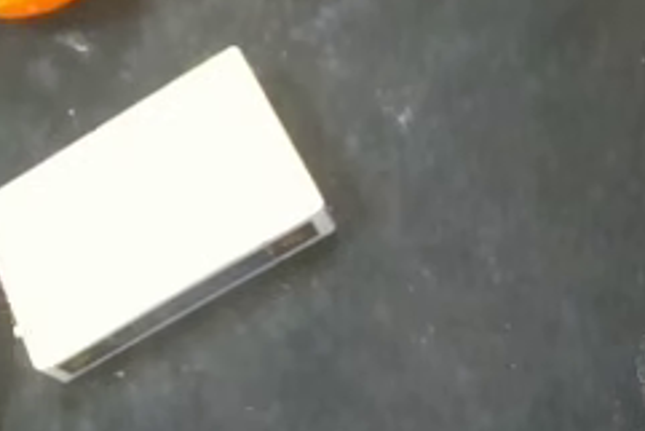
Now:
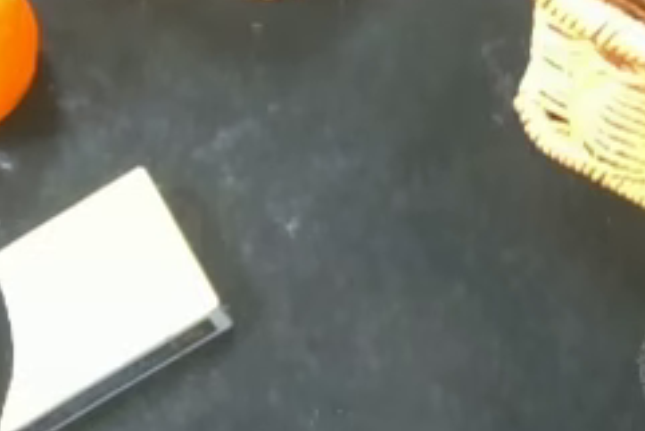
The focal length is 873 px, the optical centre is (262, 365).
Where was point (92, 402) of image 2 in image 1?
[179, 312]
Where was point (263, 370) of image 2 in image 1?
[370, 281]
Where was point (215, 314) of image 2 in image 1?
[317, 217]
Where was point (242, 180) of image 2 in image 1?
[348, 64]
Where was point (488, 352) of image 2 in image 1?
[633, 265]
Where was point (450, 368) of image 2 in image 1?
[587, 283]
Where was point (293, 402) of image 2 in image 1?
[403, 318]
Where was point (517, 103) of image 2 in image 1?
out of view
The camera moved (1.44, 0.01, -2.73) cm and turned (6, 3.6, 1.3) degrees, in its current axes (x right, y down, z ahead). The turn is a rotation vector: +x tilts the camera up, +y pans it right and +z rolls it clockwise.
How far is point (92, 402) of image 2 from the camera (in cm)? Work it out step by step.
Match in image 1: (179, 312)
Lens distortion: small
Corrected for the turn = (179, 312) rotated by (-6, -3.6, -1.3) degrees = (123, 406)
Shift in x = 123 - 92 = 31 px
Pixels from centre = 123 - 262 = -139 px
Depth = (focal length * move right - pixels from centre * move ahead) / shift = (873 * 1.44 - (-139) * (-2.73)) / 31 = (1257.12 - 379.47) / 31 = 877.65 / 31 = 28.3 cm
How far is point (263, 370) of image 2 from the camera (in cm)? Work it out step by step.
Match in image 1: (370, 281)
Lens distortion: small
Corrected for the turn = (370, 281) rotated by (-6, -3.6, -1.3) degrees = (313, 371)
Shift in x = 313 - 263 = 50 px
Pixels from centre = 313 - 262 = 51 px
Depth = (focal length * move right - pixels from centre * move ahead) / shift = (873 * 1.44 - 51 * (-2.73)) / 50 = (1257.12 - (-139.23)) / 50 = 1396.35 / 50 = 27.9 cm
